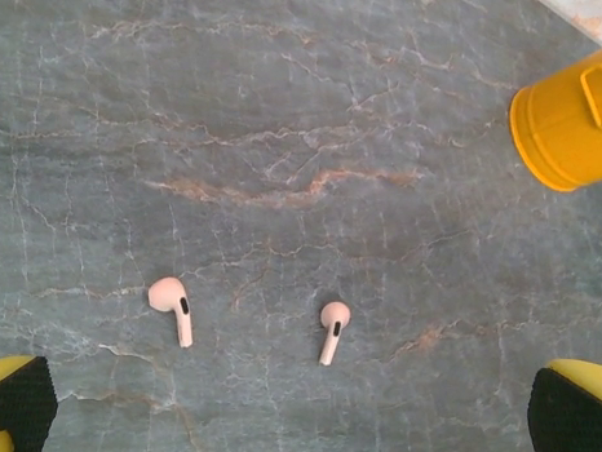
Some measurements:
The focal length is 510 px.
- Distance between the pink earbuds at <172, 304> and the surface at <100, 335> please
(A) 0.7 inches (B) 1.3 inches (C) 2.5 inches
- (B) 1.3 inches
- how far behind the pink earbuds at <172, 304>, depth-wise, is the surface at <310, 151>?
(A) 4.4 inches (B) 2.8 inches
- (B) 2.8 inches
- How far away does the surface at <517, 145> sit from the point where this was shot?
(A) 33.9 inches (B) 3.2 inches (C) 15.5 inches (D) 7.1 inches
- (C) 15.5 inches
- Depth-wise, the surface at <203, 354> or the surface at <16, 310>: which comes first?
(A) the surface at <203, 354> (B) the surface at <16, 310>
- (B) the surface at <16, 310>
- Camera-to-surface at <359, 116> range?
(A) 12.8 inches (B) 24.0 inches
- (A) 12.8 inches
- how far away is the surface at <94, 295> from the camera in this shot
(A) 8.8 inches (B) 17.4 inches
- (A) 8.8 inches
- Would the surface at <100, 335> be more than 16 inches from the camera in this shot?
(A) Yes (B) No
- (B) No
